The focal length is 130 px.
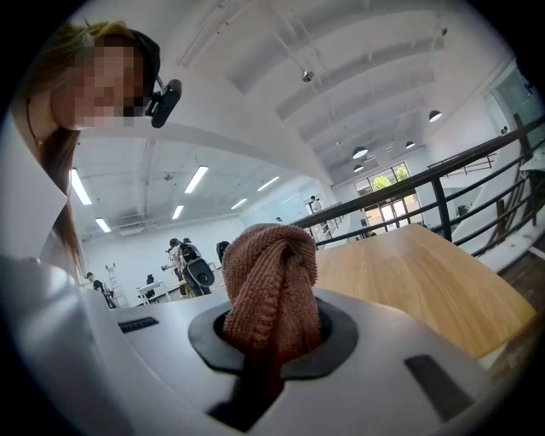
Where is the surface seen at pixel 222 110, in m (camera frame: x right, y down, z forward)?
(-0.692, -1.466, 1.326)

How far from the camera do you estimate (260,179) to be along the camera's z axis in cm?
618.6

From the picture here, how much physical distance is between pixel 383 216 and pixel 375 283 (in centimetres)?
920.5

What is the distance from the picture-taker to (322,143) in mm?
4801

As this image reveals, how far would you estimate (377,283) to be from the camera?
0.34 meters

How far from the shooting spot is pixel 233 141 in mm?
1406

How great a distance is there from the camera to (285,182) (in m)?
6.66

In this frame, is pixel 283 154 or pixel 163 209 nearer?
pixel 283 154

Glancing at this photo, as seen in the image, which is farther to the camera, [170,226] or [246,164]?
[170,226]

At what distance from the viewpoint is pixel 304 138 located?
425.1 centimetres

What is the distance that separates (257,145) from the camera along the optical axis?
1755 mm

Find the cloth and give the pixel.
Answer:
(273, 280)

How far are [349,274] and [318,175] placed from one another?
4844 millimetres

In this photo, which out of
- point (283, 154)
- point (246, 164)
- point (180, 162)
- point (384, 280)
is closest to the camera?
point (384, 280)

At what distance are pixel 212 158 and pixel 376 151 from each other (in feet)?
25.09

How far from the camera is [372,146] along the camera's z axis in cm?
515.8

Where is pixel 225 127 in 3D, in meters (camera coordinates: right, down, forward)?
(-0.600, -1.129, 1.297)

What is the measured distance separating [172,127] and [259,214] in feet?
20.35
